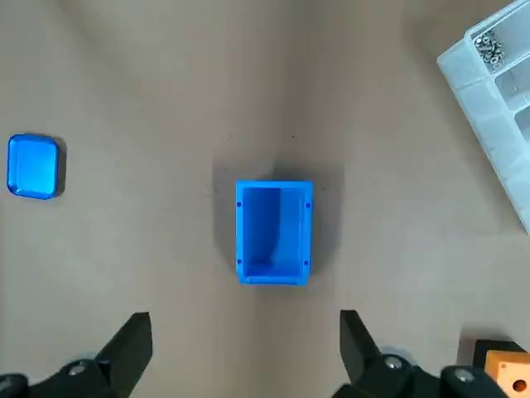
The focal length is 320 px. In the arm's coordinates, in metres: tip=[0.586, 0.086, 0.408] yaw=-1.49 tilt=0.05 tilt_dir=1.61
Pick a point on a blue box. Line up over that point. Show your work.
Blue box: at (273, 209)
Spot straight below the gripper: (274, 205)
Offset right in the image ≈ -0.002 m
Offset up in the image ≈ -0.007 m
Image right, in the arm's axes = (cos(yaw), sin(yaw)) = (cos(-1.49), sin(-1.49)) = (0.081, -0.997)
Image up, in the arm's axes = (-sin(yaw), cos(yaw)) = (0.997, 0.081)
Move = offset right × image right + offset up × image up = -0.002 × (0.081, -0.997) + (-0.007) × (0.997, 0.081) = (-0.007, 0.001) m
New position = tip + move = (0.586, 0.086) + (-0.007, 0.001) = (0.579, 0.087) m
Distance to move = √((-0.007)² + 0.001²) = 0.007 m
Already lined up (within 0.02 m)? 0.007 < 0.02, so yes
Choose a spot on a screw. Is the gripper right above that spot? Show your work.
Screw: at (462, 375)
Spot straight below the gripper: (274, 205)
Offset right in the image ≈ 0.066 m
Offset up in the image ≈ 0.013 m (as if seen from straight overhead; perspective puts the point's pixel below the landing spot)
Image right, in the arm's axes = (cos(yaw), sin(yaw)) = (cos(-1.49), sin(-1.49)) = (0.081, -0.997)
Image up, in the arm's axes = (-sin(yaw), cos(yaw)) = (0.997, 0.081)
Move = offset right × image right + offset up × image up = 0.066 × (0.081, -0.997) + 0.013 × (0.997, 0.081) = (0.018, -0.065) m
New position = tip + move = (0.586, 0.086) + (0.018, -0.065) = (0.604, 0.021) m
Distance to move = √(0.018² + (-0.065)²) = 0.067 m
Lined up (within 0.02 m)? 0.067 ≥ 0.02, so no
